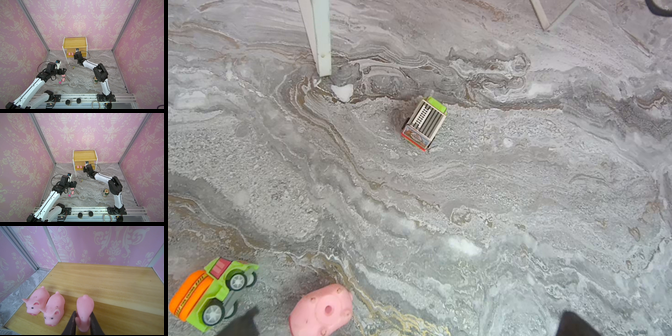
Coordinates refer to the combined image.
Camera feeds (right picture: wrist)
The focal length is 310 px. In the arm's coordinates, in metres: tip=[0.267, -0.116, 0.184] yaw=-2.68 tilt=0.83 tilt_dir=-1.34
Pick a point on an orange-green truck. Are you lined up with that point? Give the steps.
Orange-green truck: pixel (210, 292)
Spot straight below the gripper: (355, 290)
Offset right in the image ≈ -0.101 m
Offset up in the image ≈ 0.002 m
Image right, in the arm's axes = (cos(yaw), sin(yaw)) = (cos(-2.68), sin(-2.68)) = (-0.895, -0.445)
Image up, in the arm's axes = (-sin(yaw), cos(yaw)) = (0.445, -0.895)
Move = offset right × image right + offset up × image up = -0.101 × (-0.895, -0.445) + 0.002 × (0.445, -0.895) = (0.091, 0.043) m
Goal = tip + move = (0.267, -0.116) + (0.091, 0.043) = (0.358, -0.073) m
Distance to move = √(0.091² + 0.043²) = 0.101 m
Lined up (within 0.02 m)? 0.101 ≥ 0.02, so no
